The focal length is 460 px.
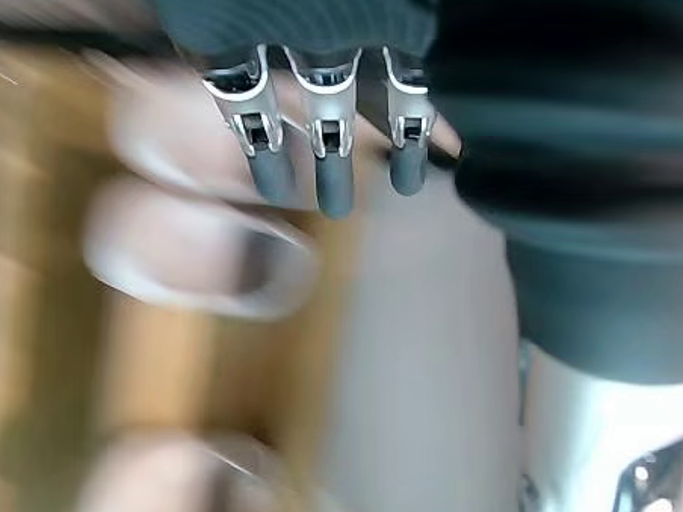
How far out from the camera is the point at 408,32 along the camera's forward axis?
6.2 cm

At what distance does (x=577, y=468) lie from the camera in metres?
0.131

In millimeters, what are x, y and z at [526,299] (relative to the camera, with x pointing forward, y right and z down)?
(82, 34, 8)

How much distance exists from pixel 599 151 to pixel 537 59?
0.045 ft

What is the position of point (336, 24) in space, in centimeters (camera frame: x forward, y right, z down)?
(6.4, -0.1, -3.2)

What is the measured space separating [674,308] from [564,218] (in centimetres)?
2.6

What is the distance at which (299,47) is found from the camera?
0.070 meters

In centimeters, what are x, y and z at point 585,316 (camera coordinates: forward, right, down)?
(7.3, 4.0, 1.0)

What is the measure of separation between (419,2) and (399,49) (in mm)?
12

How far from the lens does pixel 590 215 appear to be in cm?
5.8

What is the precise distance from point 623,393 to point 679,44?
0.061m

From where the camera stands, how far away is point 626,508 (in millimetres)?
135

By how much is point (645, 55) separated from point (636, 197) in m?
0.017

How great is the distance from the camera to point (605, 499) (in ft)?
0.441

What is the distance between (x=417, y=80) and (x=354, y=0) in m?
0.037

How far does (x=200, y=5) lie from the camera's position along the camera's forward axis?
64mm

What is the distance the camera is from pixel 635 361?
7.5 centimetres

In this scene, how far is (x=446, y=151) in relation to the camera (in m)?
0.424
